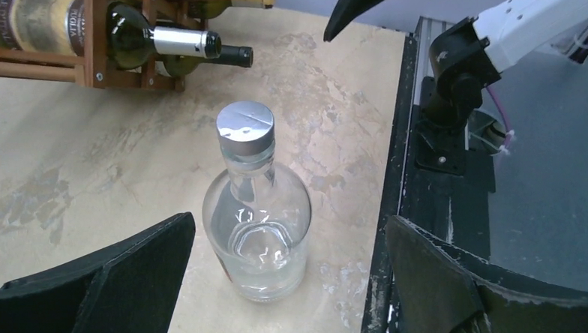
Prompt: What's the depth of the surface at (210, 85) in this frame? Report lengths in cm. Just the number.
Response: 54.7

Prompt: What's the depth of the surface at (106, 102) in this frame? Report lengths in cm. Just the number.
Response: 52.0

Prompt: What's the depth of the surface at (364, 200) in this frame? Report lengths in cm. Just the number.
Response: 43.0

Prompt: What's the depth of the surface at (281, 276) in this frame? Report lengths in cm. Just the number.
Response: 30.0

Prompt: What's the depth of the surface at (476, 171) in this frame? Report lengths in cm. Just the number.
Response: 44.9

